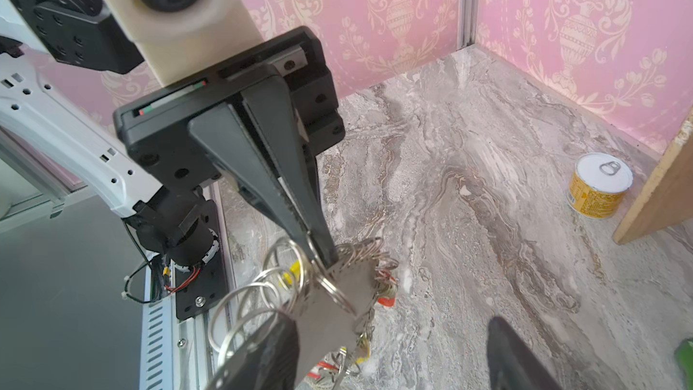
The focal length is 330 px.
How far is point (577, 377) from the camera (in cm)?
36.7
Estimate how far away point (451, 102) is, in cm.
73.8
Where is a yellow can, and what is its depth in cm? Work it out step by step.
Location: (602, 177)
Edge pixels: (589, 217), (610, 155)
Size in the image = sqrt((610 - 589)^2 + (217 - 155)^2) = 65 px
Physical size: about 9.4 cm
Depth = focal length * physical size / size in the image = 330 * 9.4 / 65 = 47.7 cm
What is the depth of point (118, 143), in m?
0.404
